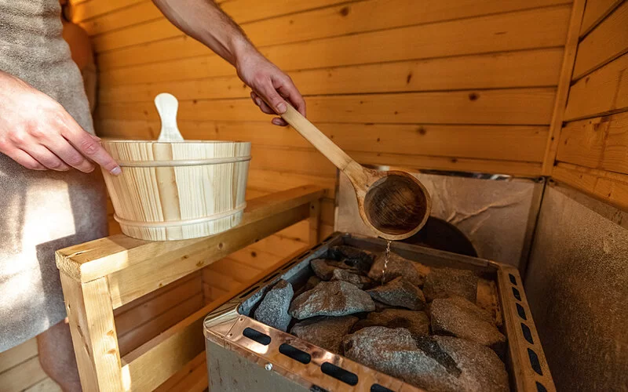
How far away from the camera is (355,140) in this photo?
1.27 metres

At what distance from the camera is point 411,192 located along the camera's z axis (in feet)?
2.63

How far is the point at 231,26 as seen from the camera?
879mm

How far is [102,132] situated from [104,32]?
0.68 metres

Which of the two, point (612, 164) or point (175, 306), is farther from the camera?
point (175, 306)

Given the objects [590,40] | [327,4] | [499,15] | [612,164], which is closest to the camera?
[612,164]

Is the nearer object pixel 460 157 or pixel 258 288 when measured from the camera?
pixel 258 288

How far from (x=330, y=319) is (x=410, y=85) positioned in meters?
0.88

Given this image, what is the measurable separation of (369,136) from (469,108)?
37 cm

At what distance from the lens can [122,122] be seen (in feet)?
6.73

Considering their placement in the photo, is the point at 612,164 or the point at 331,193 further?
the point at 331,193

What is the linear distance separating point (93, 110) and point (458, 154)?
92.7 inches

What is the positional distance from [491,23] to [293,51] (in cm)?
75

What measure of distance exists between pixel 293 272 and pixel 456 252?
2.11 ft

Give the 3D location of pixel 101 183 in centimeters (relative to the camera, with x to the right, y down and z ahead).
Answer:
(-61, -4, 87)

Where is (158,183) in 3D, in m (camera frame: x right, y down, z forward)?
(-0.29, -0.02, 0.57)

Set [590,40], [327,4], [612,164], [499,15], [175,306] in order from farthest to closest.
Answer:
[175,306] > [327,4] > [499,15] > [590,40] > [612,164]

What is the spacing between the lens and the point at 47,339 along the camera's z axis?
905 mm

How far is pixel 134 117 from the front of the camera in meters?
1.97

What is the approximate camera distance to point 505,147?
1.02 m

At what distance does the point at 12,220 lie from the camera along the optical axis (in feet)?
2.26

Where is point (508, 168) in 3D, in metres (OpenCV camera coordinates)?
(0.66, -0.09, 1.03)

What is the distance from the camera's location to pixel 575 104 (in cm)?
85
